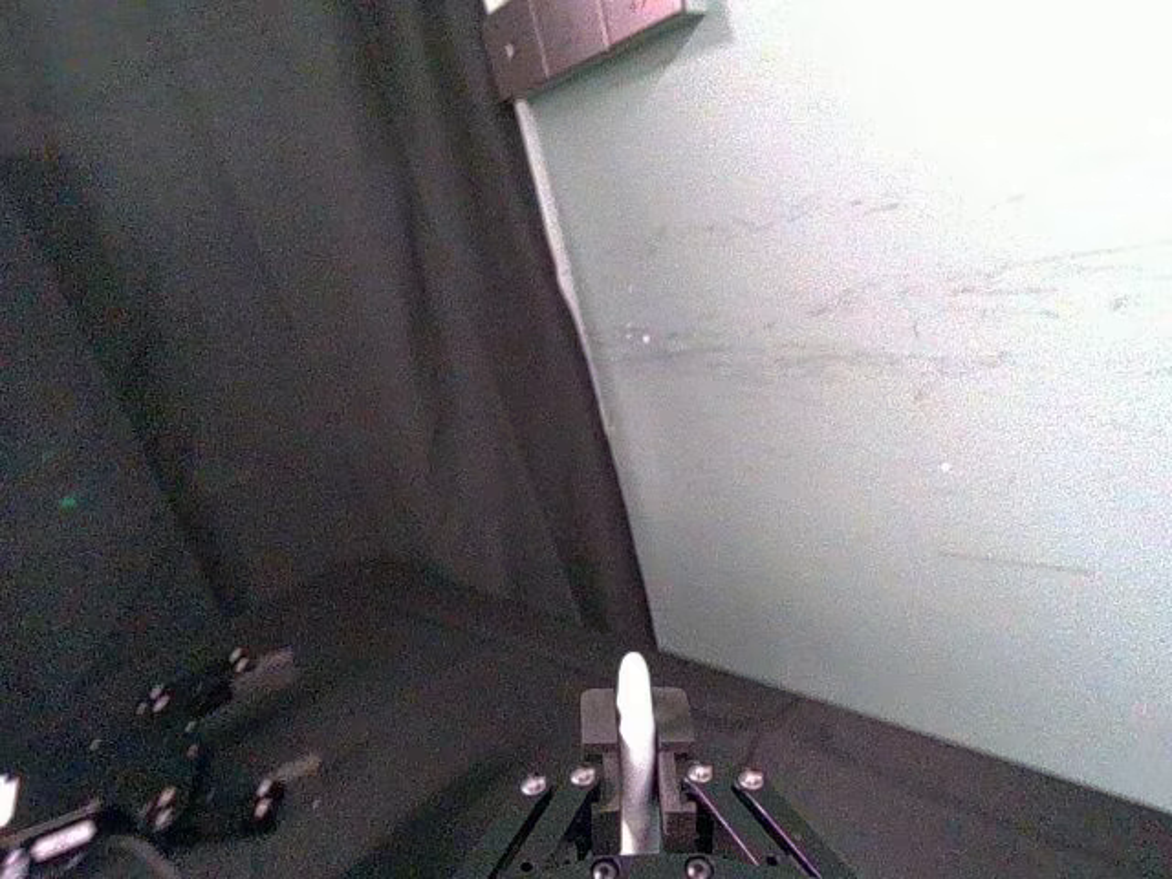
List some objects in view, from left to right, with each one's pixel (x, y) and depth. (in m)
- black curtain: [290, 266], 0.772 m
- dark wall-mounted box: [530, 44], 0.754 m

